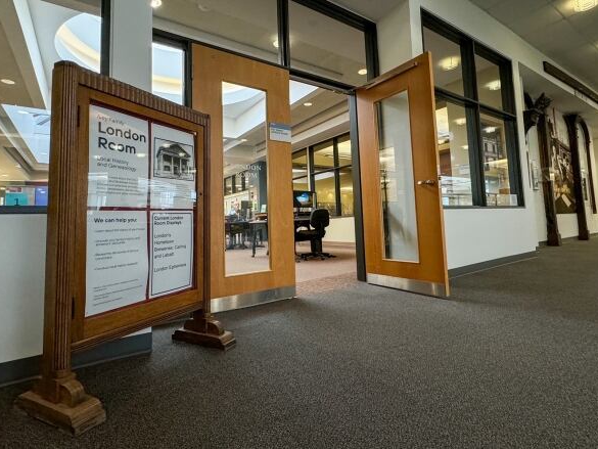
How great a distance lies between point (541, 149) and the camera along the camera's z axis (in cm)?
652

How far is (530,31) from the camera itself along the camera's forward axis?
16.9 feet

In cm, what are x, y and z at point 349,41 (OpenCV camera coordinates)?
(72, -260, 433)

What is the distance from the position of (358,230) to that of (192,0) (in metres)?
3.27

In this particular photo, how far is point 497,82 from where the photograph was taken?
17.2ft

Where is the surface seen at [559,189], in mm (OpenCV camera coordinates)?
(6307, -833, 7209)

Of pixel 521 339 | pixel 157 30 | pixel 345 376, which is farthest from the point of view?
pixel 157 30

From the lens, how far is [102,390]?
139 centimetres

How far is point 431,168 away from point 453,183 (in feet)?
5.80

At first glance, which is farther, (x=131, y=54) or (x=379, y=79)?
(x=379, y=79)

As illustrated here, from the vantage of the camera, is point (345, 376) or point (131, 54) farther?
point (131, 54)

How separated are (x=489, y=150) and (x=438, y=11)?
7.48 ft

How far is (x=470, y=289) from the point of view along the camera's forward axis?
3.00 m

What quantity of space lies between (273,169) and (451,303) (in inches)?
78.6

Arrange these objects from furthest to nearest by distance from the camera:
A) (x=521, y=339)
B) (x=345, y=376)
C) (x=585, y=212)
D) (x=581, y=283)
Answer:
(x=585, y=212), (x=581, y=283), (x=521, y=339), (x=345, y=376)

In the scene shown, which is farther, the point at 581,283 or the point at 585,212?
the point at 585,212

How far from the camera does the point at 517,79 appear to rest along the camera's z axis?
17.0 ft

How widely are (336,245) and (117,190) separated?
8.23m

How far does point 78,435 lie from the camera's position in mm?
1089

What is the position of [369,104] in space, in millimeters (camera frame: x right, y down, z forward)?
(826, -1381, 3520)

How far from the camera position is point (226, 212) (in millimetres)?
2732

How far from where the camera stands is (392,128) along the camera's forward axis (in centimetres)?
351

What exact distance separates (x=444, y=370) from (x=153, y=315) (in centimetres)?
147
